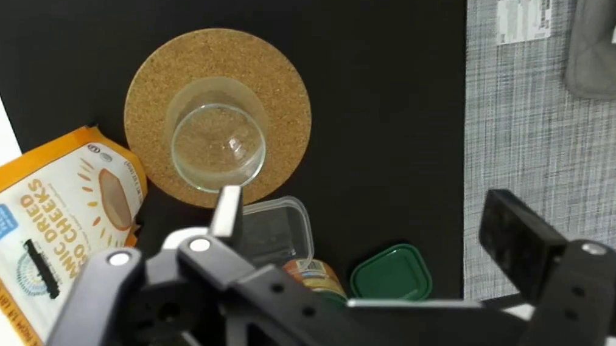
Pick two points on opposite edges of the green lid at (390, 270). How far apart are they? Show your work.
Actual size ≈ 9.3 cm
Opposite edges: (354, 269), (428, 273)
Size in the image = √((428 - 354)² + (273 - 269)²) = 74 px
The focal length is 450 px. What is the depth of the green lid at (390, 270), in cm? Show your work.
Distance = focal length · actual size / size in the image = 450 · 9.3 / 74 = 56.6 cm
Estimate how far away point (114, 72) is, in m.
0.417
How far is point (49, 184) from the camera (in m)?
0.325
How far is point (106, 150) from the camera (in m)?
0.410
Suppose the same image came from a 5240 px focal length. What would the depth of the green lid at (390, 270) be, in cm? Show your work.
Distance = focal length · actual size / size in the image = 5240 · 9.3 / 74 = 658.5 cm
